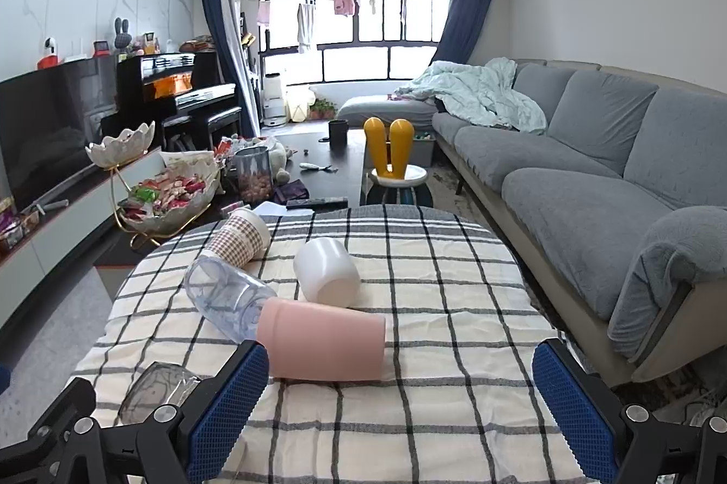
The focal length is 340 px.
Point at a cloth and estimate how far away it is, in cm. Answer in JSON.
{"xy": [451, 450], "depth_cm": 22.9}
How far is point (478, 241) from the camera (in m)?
0.503
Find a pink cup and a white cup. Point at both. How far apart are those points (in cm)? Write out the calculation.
Pink cup: at (312, 342), depth: about 25.8 cm
White cup: at (324, 268), depth: about 35.0 cm
Gap in the image plane: about 5.5 cm
Depth gap = 35.0 - 25.8 = 9.2 cm
Straight-line distance = sqrt(gap in the image plane^2 + depth gap^2) = sqrt(5.5^2 + 9.2^2) = 10.7 cm
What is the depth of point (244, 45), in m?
3.238
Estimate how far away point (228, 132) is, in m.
2.761
